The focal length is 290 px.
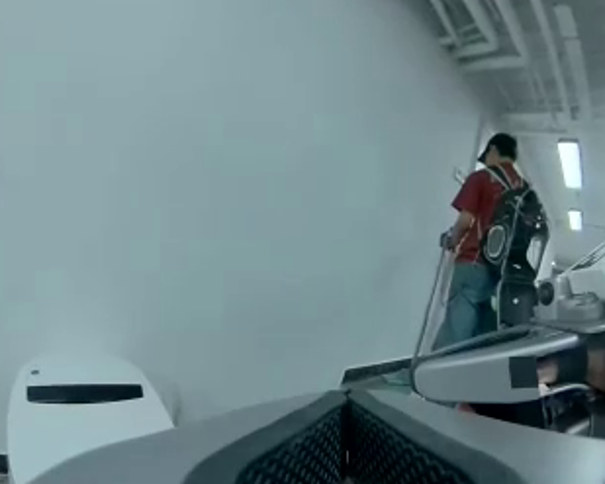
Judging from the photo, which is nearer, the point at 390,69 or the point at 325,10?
the point at 325,10

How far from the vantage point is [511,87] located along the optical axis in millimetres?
1893

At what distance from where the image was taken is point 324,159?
126.2cm

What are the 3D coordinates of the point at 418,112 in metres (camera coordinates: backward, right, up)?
(-1.571, 0.667, 0.773)

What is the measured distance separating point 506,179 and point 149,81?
154.8cm

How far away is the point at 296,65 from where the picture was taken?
3.614 ft

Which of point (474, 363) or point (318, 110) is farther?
point (318, 110)

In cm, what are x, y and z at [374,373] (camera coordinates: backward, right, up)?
(-172.8, 44.1, -83.3)

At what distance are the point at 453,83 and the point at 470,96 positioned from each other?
0.286 metres

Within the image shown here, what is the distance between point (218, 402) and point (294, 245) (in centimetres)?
74.3

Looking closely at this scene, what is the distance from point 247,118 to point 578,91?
7.618 ft

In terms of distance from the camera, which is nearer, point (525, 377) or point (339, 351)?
point (525, 377)

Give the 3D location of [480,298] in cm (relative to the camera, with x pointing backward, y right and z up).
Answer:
(-124.3, 84.8, -27.8)

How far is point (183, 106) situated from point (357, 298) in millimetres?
1188

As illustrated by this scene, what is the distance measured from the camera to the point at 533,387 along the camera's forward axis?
12.7cm

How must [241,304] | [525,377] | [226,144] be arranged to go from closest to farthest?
[525,377] < [226,144] < [241,304]

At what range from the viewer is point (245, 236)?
111.9cm

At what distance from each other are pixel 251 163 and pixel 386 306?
1.144 m

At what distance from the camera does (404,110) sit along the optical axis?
1.502 m

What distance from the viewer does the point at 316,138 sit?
1219 millimetres

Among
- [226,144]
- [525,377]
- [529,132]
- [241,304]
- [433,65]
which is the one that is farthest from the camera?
[529,132]

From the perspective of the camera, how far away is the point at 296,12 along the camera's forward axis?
3.442 feet

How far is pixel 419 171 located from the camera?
166.0 centimetres
